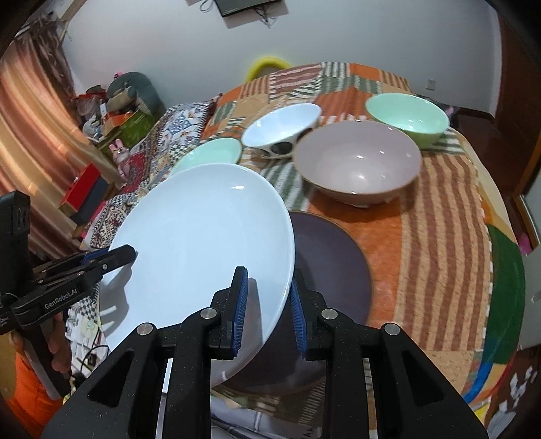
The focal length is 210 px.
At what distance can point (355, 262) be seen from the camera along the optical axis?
17.2 centimetres

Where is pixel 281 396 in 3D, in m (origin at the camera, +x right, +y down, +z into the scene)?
(0.015, 0.146, 0.133)

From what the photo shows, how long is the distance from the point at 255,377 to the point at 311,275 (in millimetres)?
105

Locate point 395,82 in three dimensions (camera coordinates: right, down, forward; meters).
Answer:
(0.434, -0.472, 0.470)

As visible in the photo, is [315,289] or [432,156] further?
[432,156]

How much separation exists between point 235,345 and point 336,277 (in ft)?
0.421

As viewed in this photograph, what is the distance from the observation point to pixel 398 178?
19.4 centimetres

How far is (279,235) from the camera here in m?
0.123

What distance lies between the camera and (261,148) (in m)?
0.301

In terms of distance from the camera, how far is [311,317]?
7.5 centimetres

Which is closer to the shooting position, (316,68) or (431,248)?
(431,248)

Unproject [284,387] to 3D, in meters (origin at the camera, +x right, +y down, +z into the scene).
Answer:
(0.016, 0.132, 0.130)

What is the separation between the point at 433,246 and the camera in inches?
6.36

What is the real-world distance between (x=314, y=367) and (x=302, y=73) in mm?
805

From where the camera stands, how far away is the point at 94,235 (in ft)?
2.092

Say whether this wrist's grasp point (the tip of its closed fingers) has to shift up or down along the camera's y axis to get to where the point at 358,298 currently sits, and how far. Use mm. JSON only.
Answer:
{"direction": "down", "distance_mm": 25}

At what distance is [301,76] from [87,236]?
104.3 centimetres

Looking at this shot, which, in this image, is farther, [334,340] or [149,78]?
[149,78]

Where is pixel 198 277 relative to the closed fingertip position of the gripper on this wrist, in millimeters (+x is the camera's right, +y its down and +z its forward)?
(-49, 2, 14)

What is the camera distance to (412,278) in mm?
154

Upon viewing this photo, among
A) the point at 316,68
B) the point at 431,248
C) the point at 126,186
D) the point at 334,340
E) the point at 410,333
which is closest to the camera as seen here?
the point at 334,340

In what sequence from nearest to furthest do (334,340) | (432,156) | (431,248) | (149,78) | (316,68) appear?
1. (334,340)
2. (431,248)
3. (432,156)
4. (316,68)
5. (149,78)

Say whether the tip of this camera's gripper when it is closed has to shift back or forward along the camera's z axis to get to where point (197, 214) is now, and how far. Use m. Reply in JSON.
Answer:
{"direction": "forward", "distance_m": 0.034}

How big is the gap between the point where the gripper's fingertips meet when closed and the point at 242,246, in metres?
0.028

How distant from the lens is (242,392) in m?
0.137

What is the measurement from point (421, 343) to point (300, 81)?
76.0 cm

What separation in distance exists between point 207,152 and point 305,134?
268 millimetres
